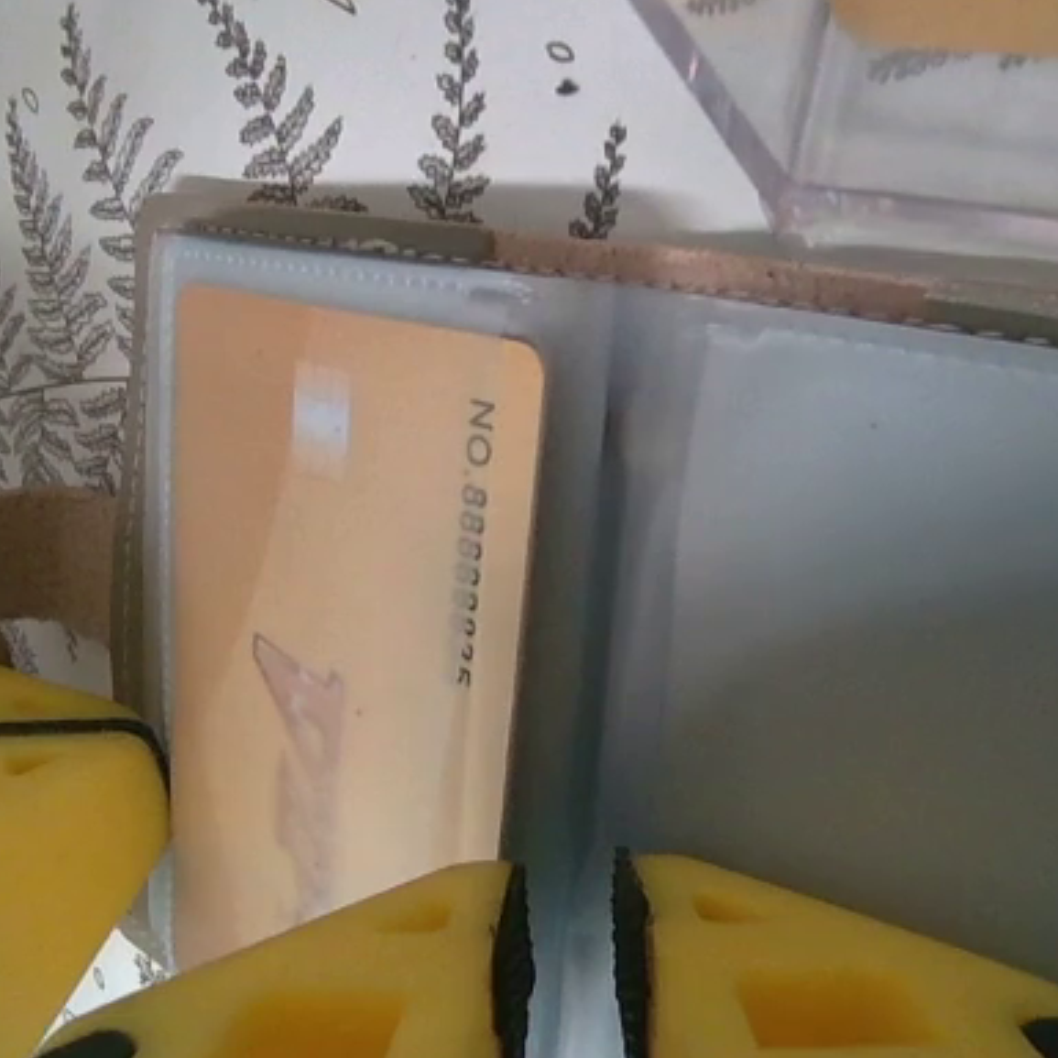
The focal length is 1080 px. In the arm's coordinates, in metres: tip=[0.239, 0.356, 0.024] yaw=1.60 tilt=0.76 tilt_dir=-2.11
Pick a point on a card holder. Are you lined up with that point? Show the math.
Card holder: at (990, 663)
Spot straight below the gripper: (630, 872)
Error right in the picture ≈ 0.033 m
Error up in the picture ≈ 0.024 m
Picture right, in the arm's axes = (cos(yaw), sin(yaw)) = (cos(1.60), sin(1.60)) = (-0.029, 1.000)
Picture up, in the arm's axes = (-sin(yaw), cos(yaw)) = (-1.000, -0.029)
Move = error right × picture right + error up × picture up = 0.033 × (-0.029, 1.000) + 0.024 × (-1.000, -0.029) = (-0.025, 0.032) m
Goal = tip + move = (0.239, 0.356) + (-0.025, 0.032) = (0.214, 0.388) m
Length of the move = √((-0.025)² + 0.032²) = 0.041 m
Lined up (within 0.02 m)? 0.041 ≥ 0.02, so no
